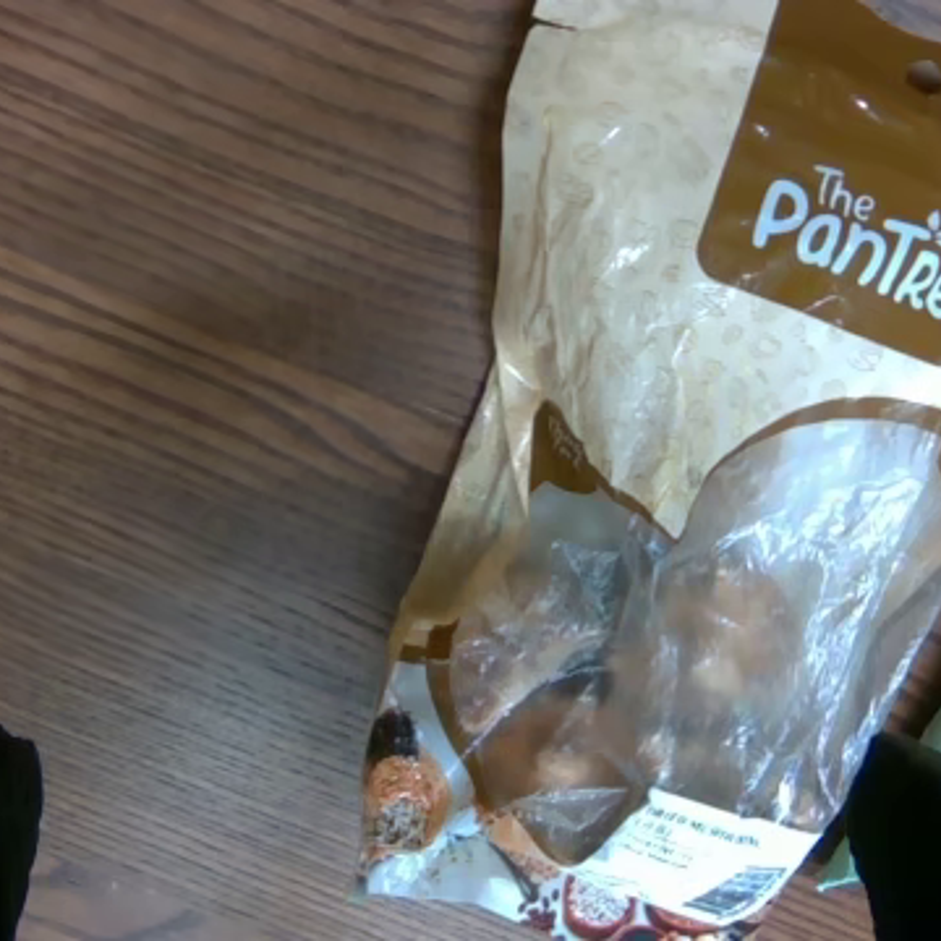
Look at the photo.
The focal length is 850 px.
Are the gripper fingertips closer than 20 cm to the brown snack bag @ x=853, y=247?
yes
